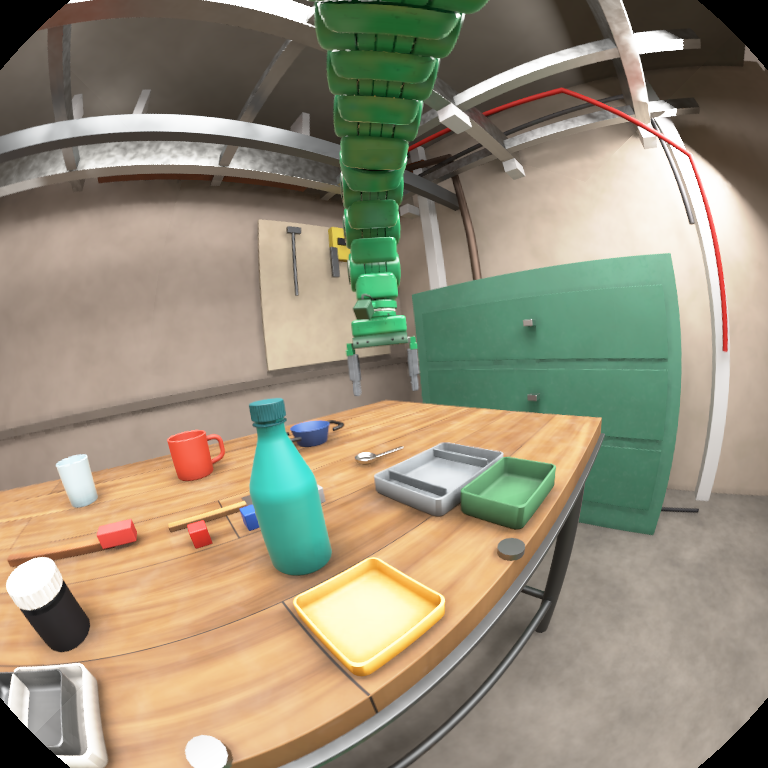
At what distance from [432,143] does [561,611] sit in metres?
3.35

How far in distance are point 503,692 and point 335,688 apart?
90.3 centimetres

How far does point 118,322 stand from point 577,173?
10.029 feet

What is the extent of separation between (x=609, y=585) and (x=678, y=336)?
1087 millimetres

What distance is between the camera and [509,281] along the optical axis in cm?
141.5

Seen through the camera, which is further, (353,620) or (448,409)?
(448,409)

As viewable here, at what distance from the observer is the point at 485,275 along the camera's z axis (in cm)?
207.8

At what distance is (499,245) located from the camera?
76.14 inches

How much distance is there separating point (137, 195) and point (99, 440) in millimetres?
1576

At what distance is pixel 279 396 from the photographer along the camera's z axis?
6.641 feet

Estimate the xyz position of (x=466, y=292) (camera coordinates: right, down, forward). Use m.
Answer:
(0.476, -0.528, 1.626)

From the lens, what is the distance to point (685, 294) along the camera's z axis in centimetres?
104.1

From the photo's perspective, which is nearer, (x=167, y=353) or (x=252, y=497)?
(x=252, y=497)

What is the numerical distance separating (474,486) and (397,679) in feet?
0.87

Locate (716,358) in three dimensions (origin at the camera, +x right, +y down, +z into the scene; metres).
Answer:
(1.807, -0.139, 0.886)

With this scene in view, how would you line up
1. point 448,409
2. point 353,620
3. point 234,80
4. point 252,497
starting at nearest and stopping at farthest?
point 353,620
point 252,497
point 448,409
point 234,80

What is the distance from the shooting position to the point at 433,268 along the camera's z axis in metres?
2.28

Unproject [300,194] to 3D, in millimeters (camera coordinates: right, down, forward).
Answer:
(-678, -1539, 2026)

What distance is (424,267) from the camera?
249.4 cm

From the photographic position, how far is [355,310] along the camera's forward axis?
435mm

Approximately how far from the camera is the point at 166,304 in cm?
146.5

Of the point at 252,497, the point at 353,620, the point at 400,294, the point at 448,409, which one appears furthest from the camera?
the point at 400,294

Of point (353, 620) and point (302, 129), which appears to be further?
point (302, 129)
